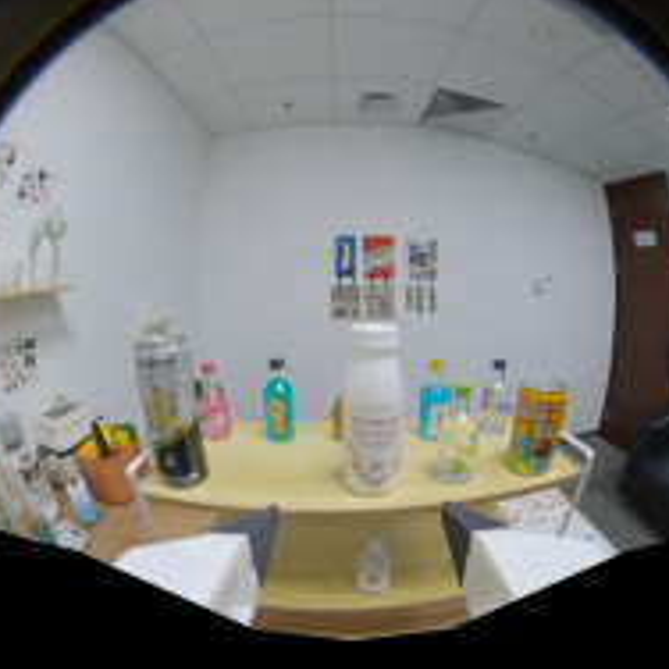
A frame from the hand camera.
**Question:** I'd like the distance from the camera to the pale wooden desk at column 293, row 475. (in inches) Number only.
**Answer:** 11.3

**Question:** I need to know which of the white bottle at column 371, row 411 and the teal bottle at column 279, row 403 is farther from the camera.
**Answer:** teal bottle

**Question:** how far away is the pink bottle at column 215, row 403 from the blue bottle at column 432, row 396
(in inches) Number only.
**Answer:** 10.5

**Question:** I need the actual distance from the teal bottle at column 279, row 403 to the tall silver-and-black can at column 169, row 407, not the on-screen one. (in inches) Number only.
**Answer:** 5.6

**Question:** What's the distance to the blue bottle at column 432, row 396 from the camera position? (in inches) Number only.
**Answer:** 13.9

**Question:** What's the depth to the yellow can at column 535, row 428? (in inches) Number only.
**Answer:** 9.5

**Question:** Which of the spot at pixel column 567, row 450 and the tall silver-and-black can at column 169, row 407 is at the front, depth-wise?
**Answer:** tall silver-and-black can at column 169, row 407

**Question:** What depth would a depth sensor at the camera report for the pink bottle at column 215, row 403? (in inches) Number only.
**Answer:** 14.3

